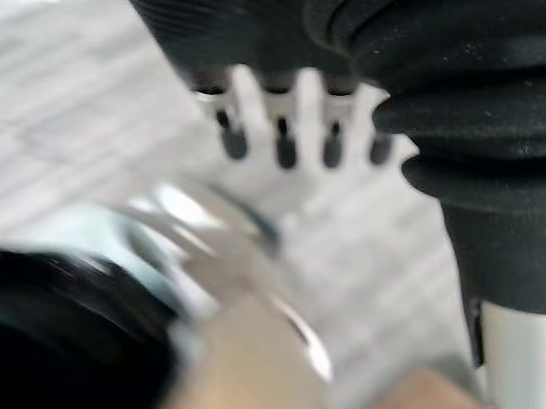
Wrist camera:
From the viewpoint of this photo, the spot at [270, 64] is 11.0 cm away.
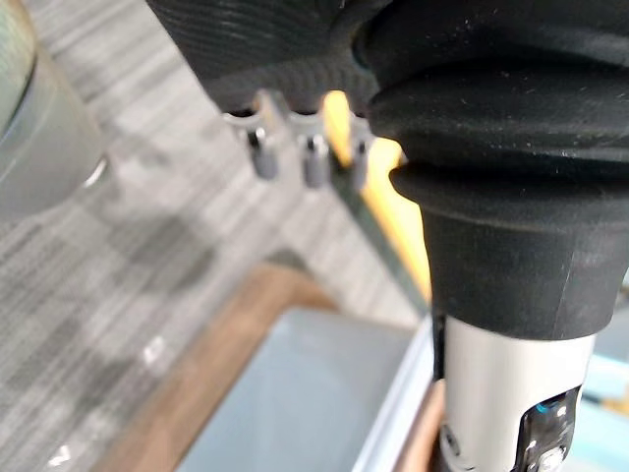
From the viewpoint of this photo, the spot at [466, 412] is 9.1 cm away.
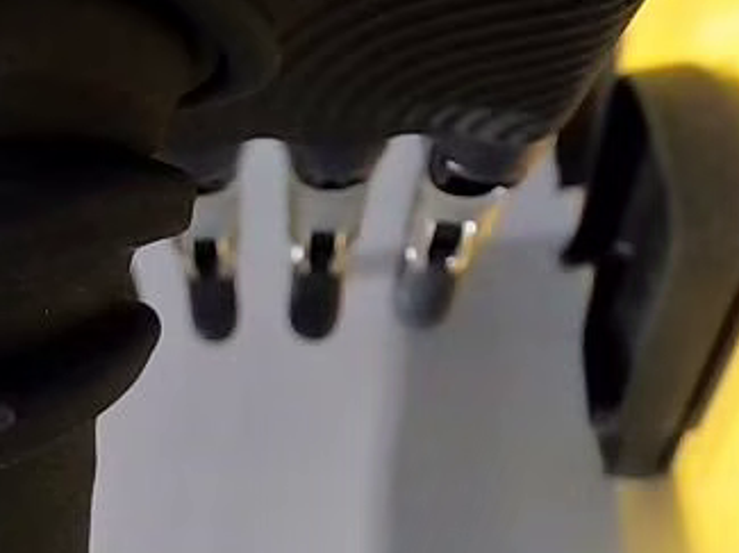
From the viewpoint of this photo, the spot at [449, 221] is 15.9 cm away.
